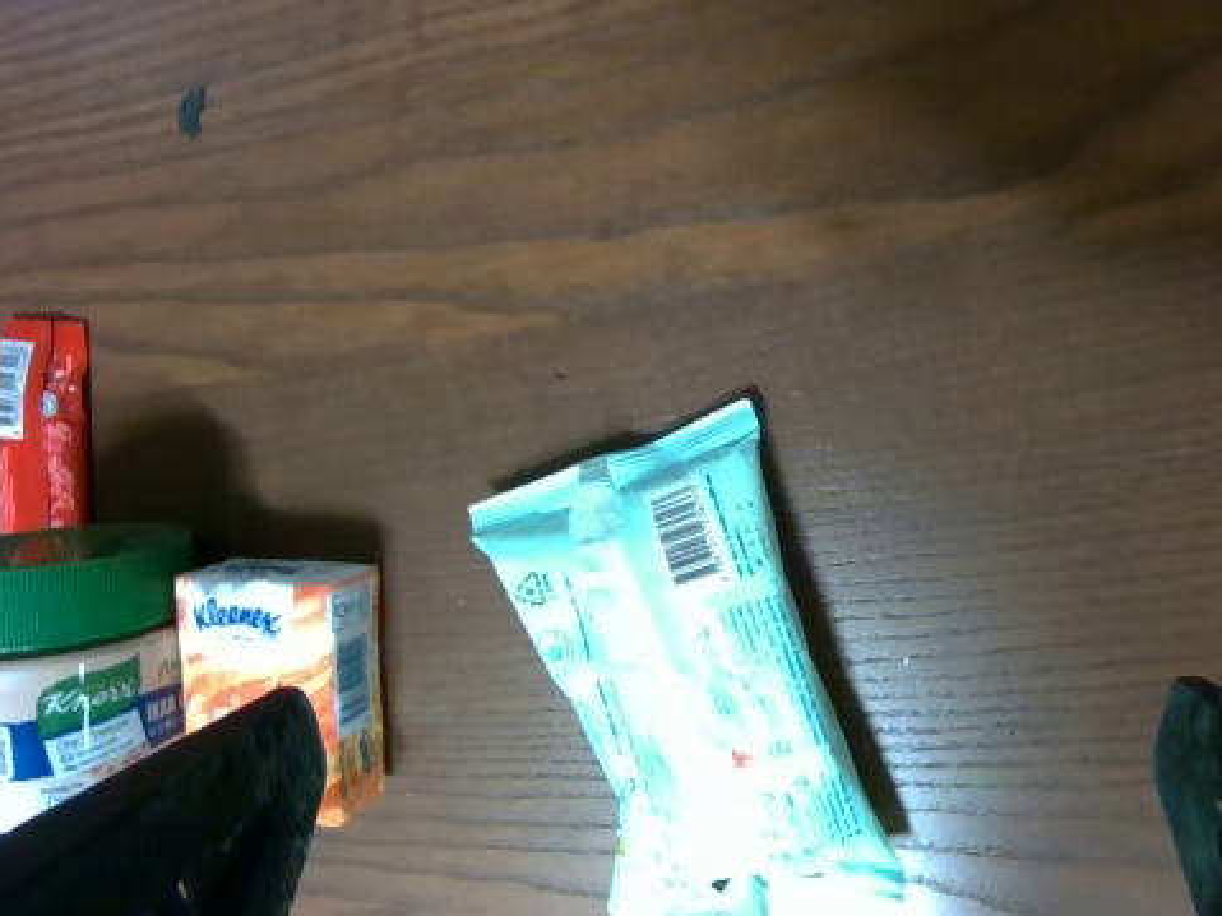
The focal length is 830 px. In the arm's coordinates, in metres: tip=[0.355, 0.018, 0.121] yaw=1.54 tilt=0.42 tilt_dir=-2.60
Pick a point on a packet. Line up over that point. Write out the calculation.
Packet: at (44, 358)
Where the gripper would land: (840, 550)
Gap right in the picture ≈ -0.261 m
Gap up in the picture ≈ 0.051 m
Picture right, in the arm's axes = (cos(yaw), sin(yaw)) = (cos(1.54), sin(1.54)) = (0.031, 1.000)
Picture up, in the arm's axes = (-sin(yaw), cos(yaw)) = (-1.000, 0.031)
Move = gap right · picture right + gap up · picture up = -0.261 · (0.031, 1.000) + 0.051 · (-1.000, 0.031) = (-0.059, -0.259) m
Target = tip + move = (0.355, 0.018) + (-0.059, -0.259) = (0.296, -0.241) m
Length of the move = √((-0.059)² + (-0.259)²) = 0.266 m
Lined up before moving (within 0.02 m)? 0.266 ≥ 0.02, so no
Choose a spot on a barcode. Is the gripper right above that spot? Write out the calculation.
Barcode: at (677, 506)
Where the gripper would land: (840, 550)
Gap right in the picture ≈ -0.040 m
Gap up in the picture ≈ 0.012 m
Picture right, in the arm's axes = (cos(yaw), sin(yaw)) = (cos(1.54), sin(1.54)) = (0.031, 1.000)
Picture up, in the arm's axes = (-sin(yaw), cos(yaw)) = (-1.000, 0.031)
Move = gap right · picture right + gap up · picture up = -0.040 · (0.031, 1.000) + 0.012 · (-1.000, 0.031) = (-0.013, -0.040) m
Target = tip + move = (0.355, 0.018) + (-0.013, -0.040) = (0.342, -0.022) m
Length of the move = √((-0.013)² + (-0.040)²) = 0.042 m
Lined up (within 0.02 m)? 0.042 ≥ 0.02, so no
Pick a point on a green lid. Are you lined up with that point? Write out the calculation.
Green lid: at (44, 590)
Where the gripper would land: (840, 550)
Gap right in the picture ≈ -0.208 m
Gap up in the picture ≈ -0.013 m
Picture right, in the arm's axes = (cos(yaw), sin(yaw)) = (cos(1.54), sin(1.54)) = (0.031, 1.000)
Picture up, in the arm's axes = (-sin(yaw), cos(yaw)) = (-1.000, 0.031)
Move = gap right · picture right + gap up · picture up = -0.208 · (0.031, 1.000) + (-0.013) · (-1.000, 0.031) = (0.007, -0.208) m
Target = tip + move = (0.355, 0.018) + (0.007, -0.208) = (0.362, -0.190) m
Length of the move = √(0.007² + (-0.208)²) = 0.208 m
Lined up (within 0.02 m)? 0.208 ≥ 0.02, so no
